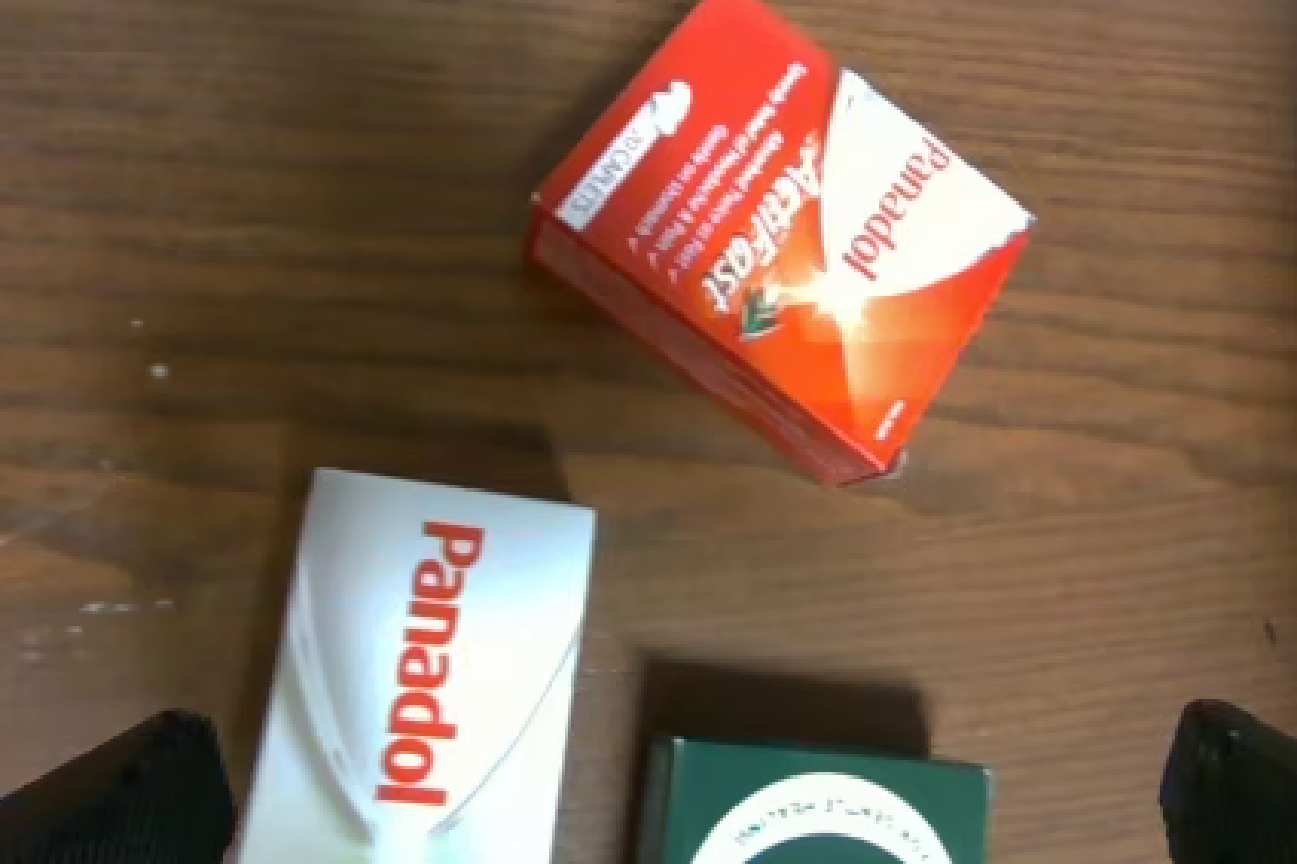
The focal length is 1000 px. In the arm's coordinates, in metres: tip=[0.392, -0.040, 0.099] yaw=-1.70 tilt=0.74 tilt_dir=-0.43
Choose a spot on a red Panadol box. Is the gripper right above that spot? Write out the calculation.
Red Panadol box: at (770, 224)
Spot straight below the gripper: (543, 715)
Gap right in the picture ≈ 0.040 m
Gap up in the picture ≈ 0.094 m
Picture right, in the arm's axes = (cos(yaw), sin(yaw)) = (cos(-1.70), sin(-1.70)) = (-0.129, -0.992)
Picture up, in the arm's axes = (-sin(yaw), cos(yaw)) = (0.992, -0.129)
Move = gap right × picture right + gap up × picture up = 0.040 × (-0.129, -0.992) + 0.094 × (0.992, -0.129) = (0.088, -0.052) m
Goal = tip + move = (0.392, -0.040) + (0.088, -0.052) = (0.480, -0.092) m
Distance to move = √(0.088² + (-0.052)²) = 0.102 m
Lined up (within 0.02 m)? 0.102 ≥ 0.02, so no
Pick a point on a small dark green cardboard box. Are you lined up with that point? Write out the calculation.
Small dark green cardboard box: at (810, 847)
Spot straight below the gripper: (543, 715)
Gap right in the picture ≈ 0.049 m
Gap up in the picture ≈ -0.024 m
Picture right, in the arm's axes = (cos(yaw), sin(yaw)) = (cos(-1.70), sin(-1.70)) = (-0.129, -0.992)
Picture up, in the arm's axes = (-sin(yaw), cos(yaw)) = (0.992, -0.129)
Move = gap right × picture right + gap up × picture up = 0.049 × (-0.129, -0.992) + (-0.024) × (0.992, -0.129) = (-0.030, -0.046) m
Goal = tip + move = (0.392, -0.040) + (-0.030, -0.046) = (0.362, -0.086) m
Distance to move = √((-0.030)² + (-0.046)²) = 0.055 m
Lined up (within 0.02 m)? 0.055 ≥ 0.02, so no
